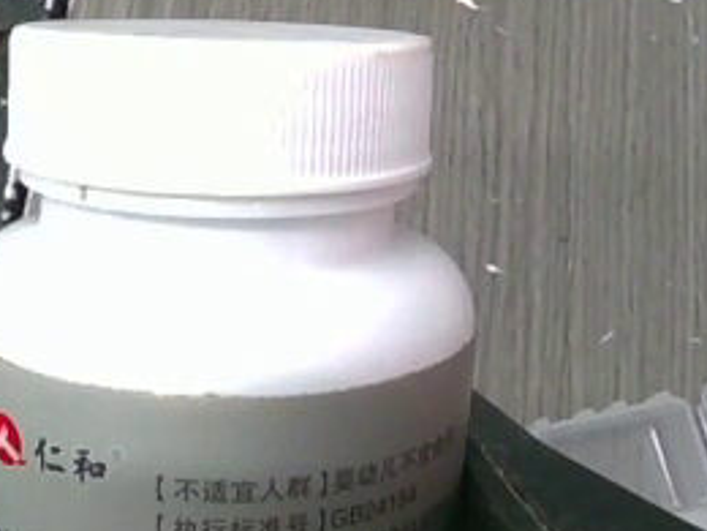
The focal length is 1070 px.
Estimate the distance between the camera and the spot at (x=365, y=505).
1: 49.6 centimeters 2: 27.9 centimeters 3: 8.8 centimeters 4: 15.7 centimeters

3

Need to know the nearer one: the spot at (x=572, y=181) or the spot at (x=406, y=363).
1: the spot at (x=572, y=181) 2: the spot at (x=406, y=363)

2

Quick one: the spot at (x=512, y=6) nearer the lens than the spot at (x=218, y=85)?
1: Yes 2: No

2

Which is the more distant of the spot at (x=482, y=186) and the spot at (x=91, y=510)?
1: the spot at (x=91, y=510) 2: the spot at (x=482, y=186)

2

